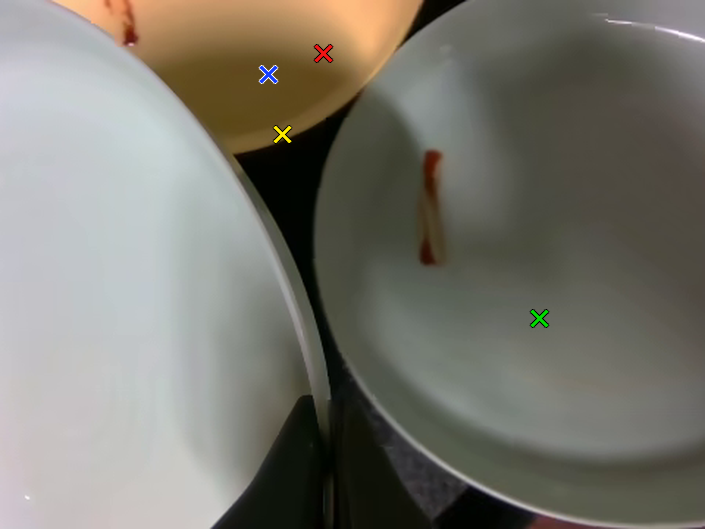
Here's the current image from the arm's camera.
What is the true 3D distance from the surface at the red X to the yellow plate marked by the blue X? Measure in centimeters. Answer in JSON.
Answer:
{"estimate_cm": 2.5}
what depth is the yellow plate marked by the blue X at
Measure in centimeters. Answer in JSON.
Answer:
{"estimate_cm": 20.0}
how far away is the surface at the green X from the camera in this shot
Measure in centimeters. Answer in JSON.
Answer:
{"estimate_cm": 18.9}
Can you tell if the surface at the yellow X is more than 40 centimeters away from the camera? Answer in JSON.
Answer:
{"estimate": false}
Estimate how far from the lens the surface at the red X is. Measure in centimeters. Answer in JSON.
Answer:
{"estimate_cm": 19.6}
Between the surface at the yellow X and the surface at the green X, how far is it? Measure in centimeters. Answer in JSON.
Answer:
{"estimate_cm": 12.3}
